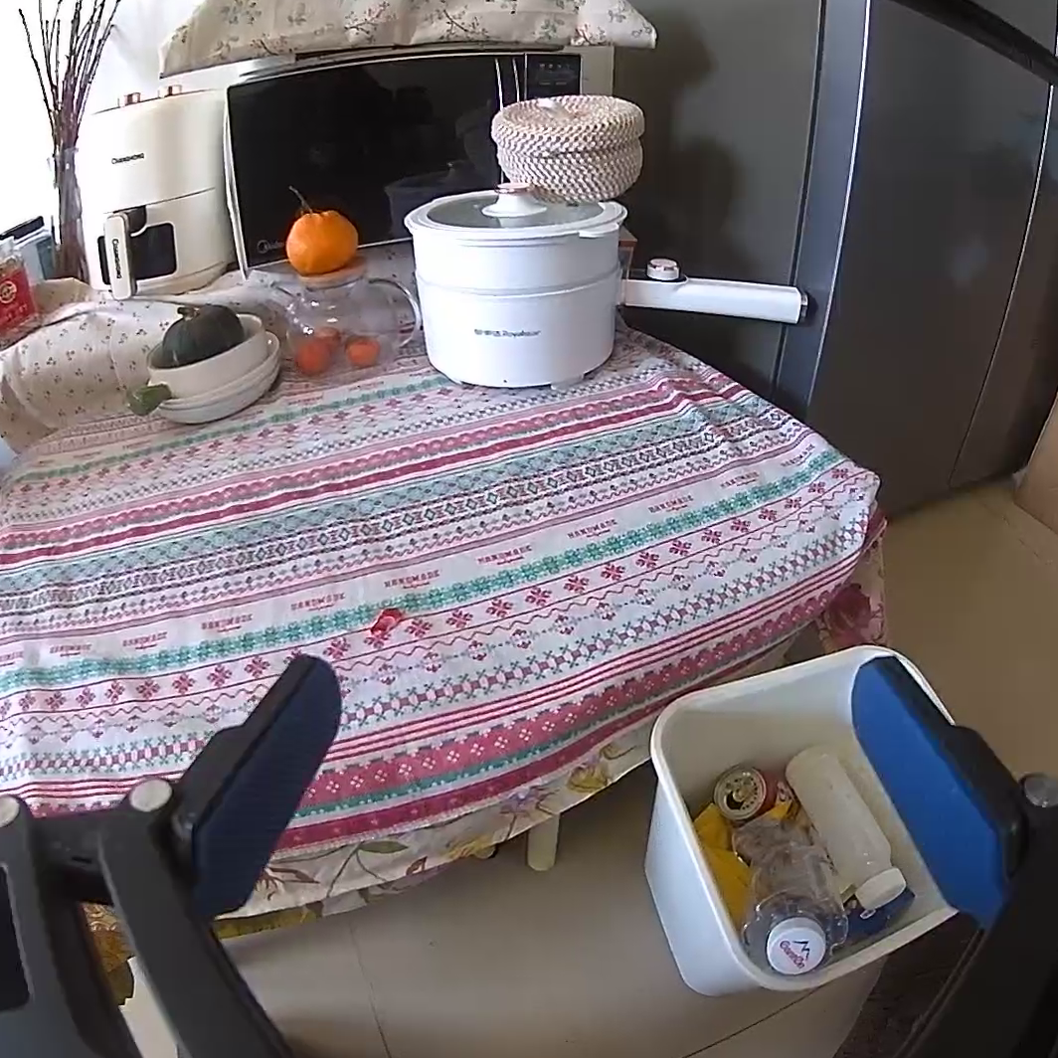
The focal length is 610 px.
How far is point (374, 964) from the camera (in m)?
0.426
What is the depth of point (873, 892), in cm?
36.9
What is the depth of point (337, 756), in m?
0.305
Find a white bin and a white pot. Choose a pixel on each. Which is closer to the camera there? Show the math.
White bin: pixel (761, 719), depth ≈ 44.7 cm
White pot: pixel (518, 279), depth ≈ 55.1 cm
Comparison: 44.7 < 55.1
Closer to the camera: white bin
